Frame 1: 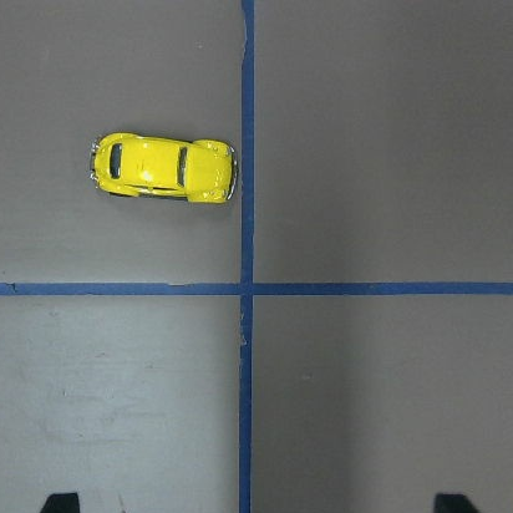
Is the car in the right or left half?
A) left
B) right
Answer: A)
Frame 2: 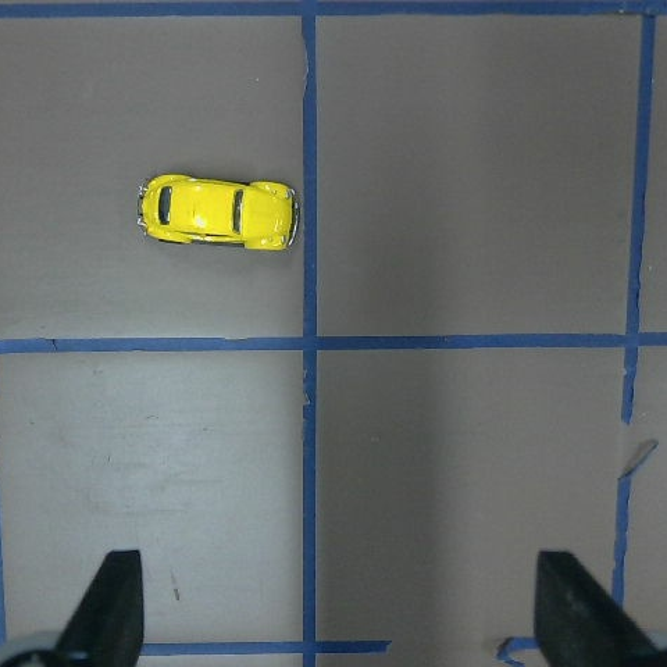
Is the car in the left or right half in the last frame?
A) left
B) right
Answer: A)
